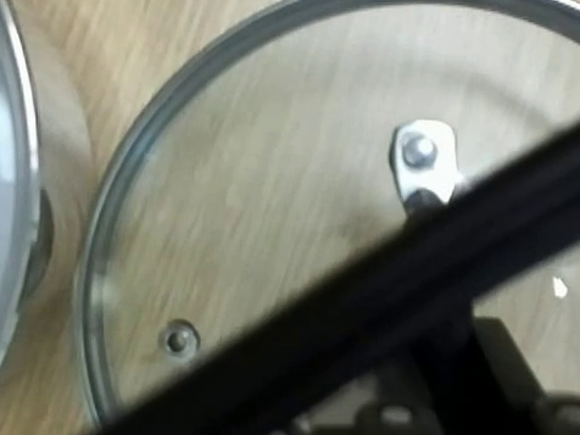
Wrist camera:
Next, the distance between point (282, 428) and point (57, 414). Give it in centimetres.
around 17.2cm
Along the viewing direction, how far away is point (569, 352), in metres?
around 0.251m
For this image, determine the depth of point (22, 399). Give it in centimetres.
around 26.4cm
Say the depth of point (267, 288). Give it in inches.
around 9.8in
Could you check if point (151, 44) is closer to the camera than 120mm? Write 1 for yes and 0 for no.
0
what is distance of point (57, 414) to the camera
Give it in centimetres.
around 26.4cm
